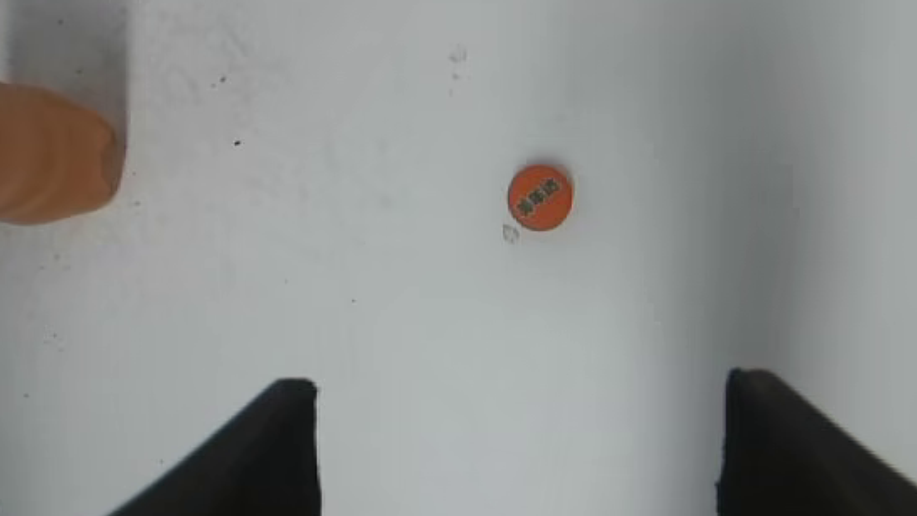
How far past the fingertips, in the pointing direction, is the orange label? ~0.244 meters
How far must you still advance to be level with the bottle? ~0.235 meters
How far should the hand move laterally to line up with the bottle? 0.188 meters to the left
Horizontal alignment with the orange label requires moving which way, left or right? right
